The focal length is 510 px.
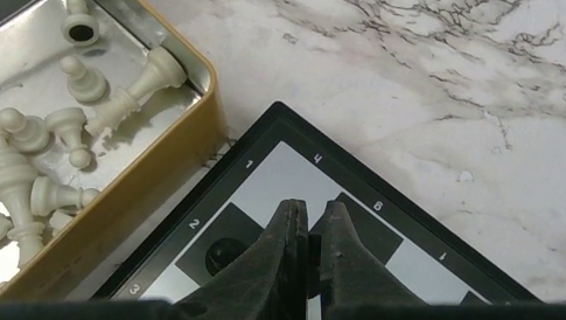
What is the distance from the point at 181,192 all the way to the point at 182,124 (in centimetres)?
4.9

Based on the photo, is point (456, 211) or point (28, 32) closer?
point (456, 211)

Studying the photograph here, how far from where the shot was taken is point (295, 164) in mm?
210

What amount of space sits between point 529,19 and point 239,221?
185mm

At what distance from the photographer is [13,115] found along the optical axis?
0.208 meters

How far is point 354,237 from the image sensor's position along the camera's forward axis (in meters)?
0.111

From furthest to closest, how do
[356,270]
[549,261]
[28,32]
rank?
1. [28,32]
2. [549,261]
3. [356,270]

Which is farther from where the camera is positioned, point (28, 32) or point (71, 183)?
point (28, 32)

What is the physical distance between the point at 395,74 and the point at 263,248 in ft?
0.521

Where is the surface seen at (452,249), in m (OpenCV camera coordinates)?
(0.068, 0.036, 0.198)

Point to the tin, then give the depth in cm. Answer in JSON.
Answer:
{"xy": [153, 181], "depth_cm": 19.5}

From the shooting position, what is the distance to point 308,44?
0.247 metres

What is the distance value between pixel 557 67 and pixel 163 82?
193 mm

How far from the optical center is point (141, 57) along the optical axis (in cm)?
24.1

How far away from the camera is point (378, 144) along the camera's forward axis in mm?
230

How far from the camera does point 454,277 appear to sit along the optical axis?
0.194 m

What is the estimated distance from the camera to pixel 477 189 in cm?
22.4

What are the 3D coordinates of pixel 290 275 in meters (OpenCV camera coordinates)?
(0.002, 0.021, 0.094)
